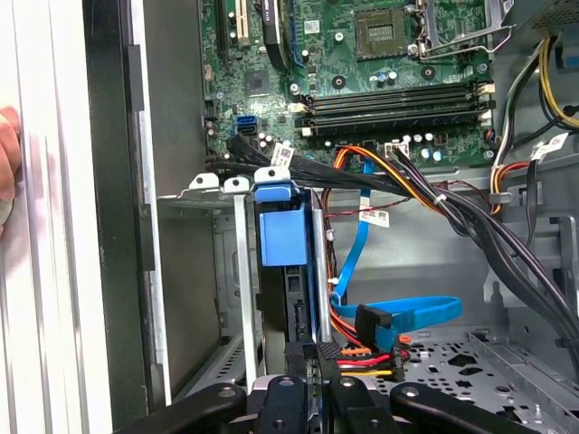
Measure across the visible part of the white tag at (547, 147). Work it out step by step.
Physical size ≈ 2.4 cm
Opposite edges: (531, 156), (566, 137)
Apparent size = √((566 − 531)² + (156 − 137)²) = 40 px
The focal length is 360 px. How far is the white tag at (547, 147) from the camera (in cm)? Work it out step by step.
Distance from the camera = focal length × physical size / apparent size = 360 × 2.4 / 40 = 21.6 cm
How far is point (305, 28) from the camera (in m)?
0.313
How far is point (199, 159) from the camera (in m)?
0.284
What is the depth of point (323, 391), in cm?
12.1
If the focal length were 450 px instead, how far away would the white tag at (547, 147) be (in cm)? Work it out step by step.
Distance from the camera = focal length × physical size / apparent size = 450 × 2.4 / 40 = 27.0 cm
